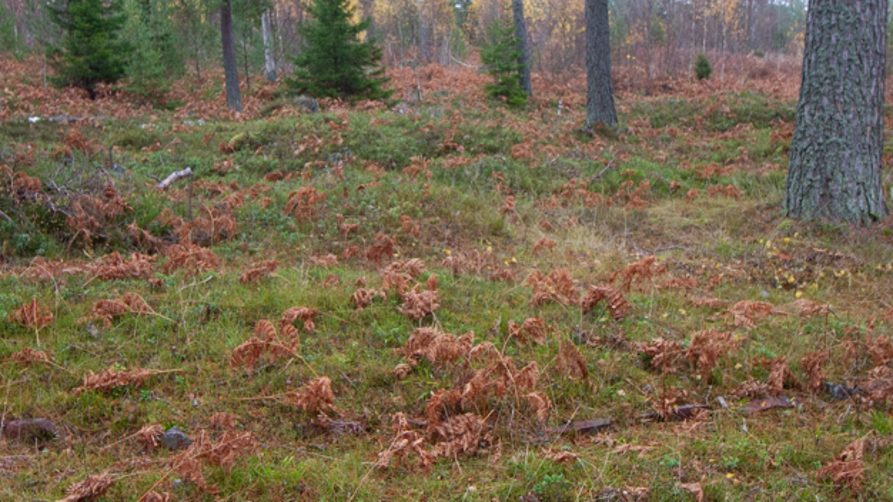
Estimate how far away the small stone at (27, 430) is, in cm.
351.6
